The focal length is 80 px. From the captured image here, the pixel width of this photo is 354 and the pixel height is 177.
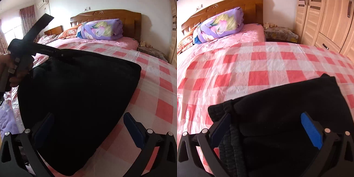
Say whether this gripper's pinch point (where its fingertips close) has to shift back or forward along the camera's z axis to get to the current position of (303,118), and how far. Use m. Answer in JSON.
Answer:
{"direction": "back", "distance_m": 0.026}

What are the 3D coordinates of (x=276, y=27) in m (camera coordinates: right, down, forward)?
(0.204, -1.101, 1.220)

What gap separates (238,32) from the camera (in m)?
0.796

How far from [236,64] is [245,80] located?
3.42 inches

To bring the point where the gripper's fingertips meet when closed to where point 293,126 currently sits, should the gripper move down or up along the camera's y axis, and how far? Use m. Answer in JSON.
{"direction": "down", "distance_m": 0.021}

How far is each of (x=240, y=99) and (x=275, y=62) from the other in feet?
0.645

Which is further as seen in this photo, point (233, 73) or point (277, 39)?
point (277, 39)

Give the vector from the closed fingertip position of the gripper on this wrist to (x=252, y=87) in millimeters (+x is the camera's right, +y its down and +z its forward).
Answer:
(-35, -38, 92)

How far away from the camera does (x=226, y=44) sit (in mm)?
614

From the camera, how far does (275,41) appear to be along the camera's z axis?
1.182 meters

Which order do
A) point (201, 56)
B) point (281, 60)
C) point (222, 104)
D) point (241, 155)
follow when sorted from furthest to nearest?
point (201, 56), point (281, 60), point (222, 104), point (241, 155)

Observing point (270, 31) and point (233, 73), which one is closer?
point (233, 73)

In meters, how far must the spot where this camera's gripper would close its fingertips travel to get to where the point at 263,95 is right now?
0.026

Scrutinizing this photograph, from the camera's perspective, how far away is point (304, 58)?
0.298 m

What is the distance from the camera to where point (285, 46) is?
1.140 feet

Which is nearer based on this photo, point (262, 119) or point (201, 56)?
point (262, 119)

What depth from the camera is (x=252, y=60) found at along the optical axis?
0.288 meters

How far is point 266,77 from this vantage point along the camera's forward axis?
0.796 ft

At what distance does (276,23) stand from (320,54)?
4.590 feet

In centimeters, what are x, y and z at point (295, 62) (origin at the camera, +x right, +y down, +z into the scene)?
(10.9, -9.4, 28.2)

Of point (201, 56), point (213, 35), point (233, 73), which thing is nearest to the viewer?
point (233, 73)

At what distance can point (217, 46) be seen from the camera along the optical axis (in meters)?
0.623

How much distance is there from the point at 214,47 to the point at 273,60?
0.679m

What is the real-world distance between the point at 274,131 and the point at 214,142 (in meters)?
0.086

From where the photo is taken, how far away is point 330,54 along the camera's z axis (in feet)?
1.149

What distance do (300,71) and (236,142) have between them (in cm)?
26.2

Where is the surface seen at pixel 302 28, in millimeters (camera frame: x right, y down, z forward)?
(595, -960, 998)
